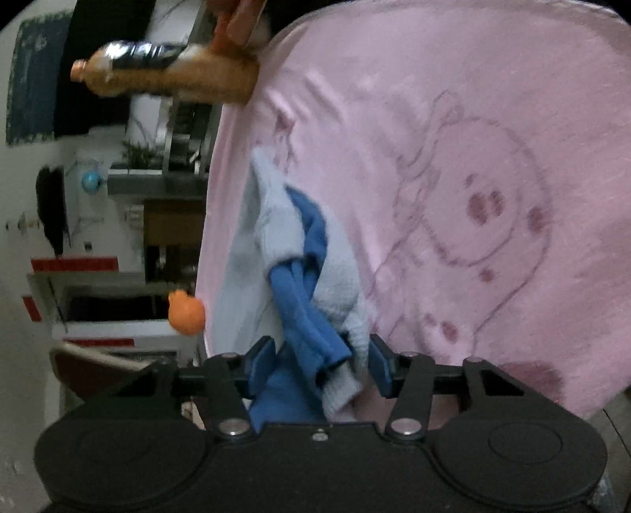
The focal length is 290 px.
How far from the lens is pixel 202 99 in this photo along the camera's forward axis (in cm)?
34.8

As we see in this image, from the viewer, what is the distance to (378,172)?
0.492ft

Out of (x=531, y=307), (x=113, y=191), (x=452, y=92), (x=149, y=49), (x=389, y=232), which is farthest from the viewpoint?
(x=113, y=191)

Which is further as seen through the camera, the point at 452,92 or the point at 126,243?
the point at 126,243

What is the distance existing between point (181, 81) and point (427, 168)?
36.2 cm

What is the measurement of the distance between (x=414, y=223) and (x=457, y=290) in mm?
38

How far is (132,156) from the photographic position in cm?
183.4

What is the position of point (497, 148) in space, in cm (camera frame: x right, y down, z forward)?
(6.8, -4.8, 9.0)

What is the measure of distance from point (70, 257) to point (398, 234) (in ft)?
10.495

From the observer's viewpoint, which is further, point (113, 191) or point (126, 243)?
point (126, 243)

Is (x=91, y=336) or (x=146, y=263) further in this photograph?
(x=91, y=336)

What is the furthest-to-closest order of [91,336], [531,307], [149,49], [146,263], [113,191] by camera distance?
1. [91,336]
2. [146,263]
3. [113,191]
4. [149,49]
5. [531,307]

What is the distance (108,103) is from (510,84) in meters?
2.499

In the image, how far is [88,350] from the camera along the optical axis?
1.838 ft

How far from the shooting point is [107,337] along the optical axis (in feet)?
9.512

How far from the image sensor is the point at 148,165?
1.938m

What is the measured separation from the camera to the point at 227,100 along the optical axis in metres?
0.358

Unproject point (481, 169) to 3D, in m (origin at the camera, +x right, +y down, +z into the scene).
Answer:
(0.063, -0.041, 0.098)

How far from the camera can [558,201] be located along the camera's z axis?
0.072m

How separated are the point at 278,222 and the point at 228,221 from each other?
297 millimetres

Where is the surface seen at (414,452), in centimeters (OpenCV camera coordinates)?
(1.8, 3.4, 4.7)

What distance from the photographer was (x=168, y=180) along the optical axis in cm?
202.7

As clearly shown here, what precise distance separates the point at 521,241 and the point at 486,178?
0.029 m
